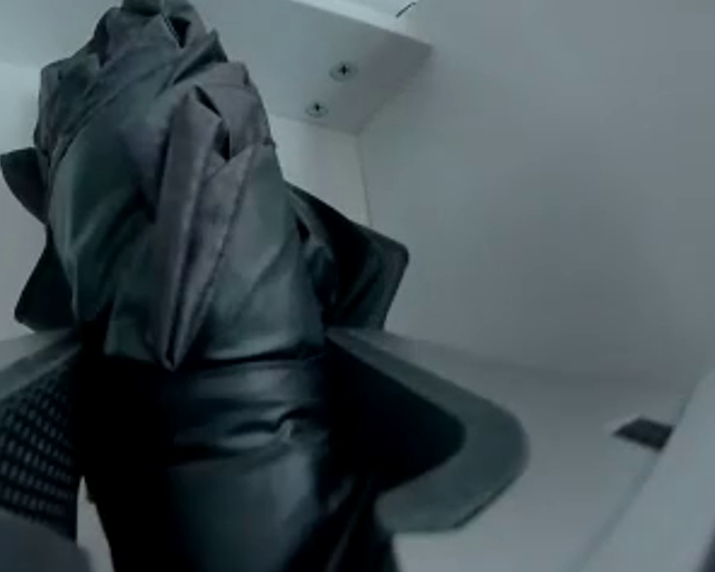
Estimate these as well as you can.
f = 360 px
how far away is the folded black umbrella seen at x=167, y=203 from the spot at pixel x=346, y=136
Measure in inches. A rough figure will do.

~7 inches

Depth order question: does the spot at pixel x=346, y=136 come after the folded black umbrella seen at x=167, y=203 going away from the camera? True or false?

true

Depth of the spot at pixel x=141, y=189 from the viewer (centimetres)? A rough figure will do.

Around 8 centimetres.

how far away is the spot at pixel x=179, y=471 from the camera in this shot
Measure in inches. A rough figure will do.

About 4 inches.

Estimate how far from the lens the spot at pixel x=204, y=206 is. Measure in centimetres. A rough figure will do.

The spot at pixel x=204, y=206 sits about 9 centimetres away.

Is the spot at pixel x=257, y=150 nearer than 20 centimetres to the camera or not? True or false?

true

